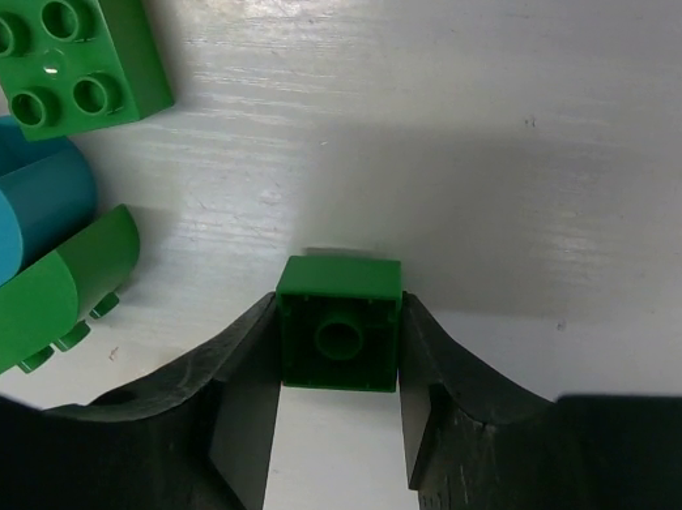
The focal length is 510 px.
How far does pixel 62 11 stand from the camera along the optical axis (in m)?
0.111

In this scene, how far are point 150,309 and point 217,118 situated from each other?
2.68 inches

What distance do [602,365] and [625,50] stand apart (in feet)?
0.302

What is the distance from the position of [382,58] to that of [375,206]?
1.54 inches

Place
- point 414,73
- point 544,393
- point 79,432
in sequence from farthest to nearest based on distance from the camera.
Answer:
point 544,393 → point 414,73 → point 79,432

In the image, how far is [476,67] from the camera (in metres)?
0.122

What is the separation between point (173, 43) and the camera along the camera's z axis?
5.07 inches

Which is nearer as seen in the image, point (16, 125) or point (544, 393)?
point (16, 125)

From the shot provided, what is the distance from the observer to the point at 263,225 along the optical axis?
0.486 feet

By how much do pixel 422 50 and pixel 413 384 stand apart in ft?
0.256

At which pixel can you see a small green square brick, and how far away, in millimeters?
(340,339), 135 millimeters

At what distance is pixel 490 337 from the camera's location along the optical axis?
0.155 meters

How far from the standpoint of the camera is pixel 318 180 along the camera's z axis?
140 millimetres

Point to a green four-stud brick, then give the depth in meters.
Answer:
(60, 50), 0.115 meters

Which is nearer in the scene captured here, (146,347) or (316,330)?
(316,330)

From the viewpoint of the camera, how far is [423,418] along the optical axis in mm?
82

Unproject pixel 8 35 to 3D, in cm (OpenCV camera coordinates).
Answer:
(-7.4, -4.9, 11.5)

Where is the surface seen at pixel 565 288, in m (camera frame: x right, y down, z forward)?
(0.064, 0.010, 0.145)

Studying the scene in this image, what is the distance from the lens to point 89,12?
0.110 meters
